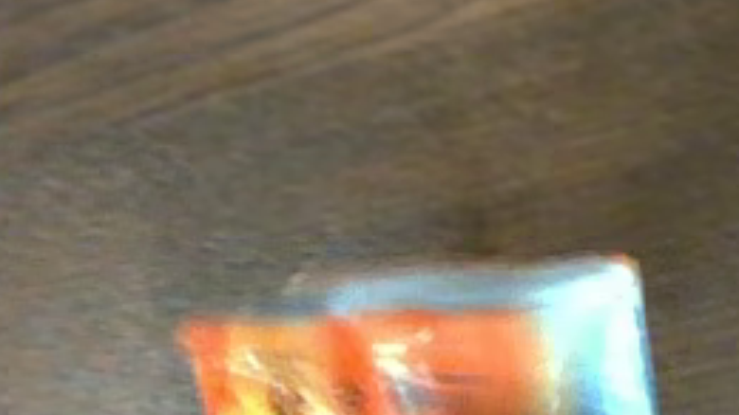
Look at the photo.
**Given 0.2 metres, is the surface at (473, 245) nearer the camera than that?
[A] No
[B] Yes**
[B] Yes

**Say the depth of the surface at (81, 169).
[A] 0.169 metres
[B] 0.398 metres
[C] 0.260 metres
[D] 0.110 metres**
[A] 0.169 metres

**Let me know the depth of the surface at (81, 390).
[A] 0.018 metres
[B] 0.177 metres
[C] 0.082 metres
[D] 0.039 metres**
[B] 0.177 metres

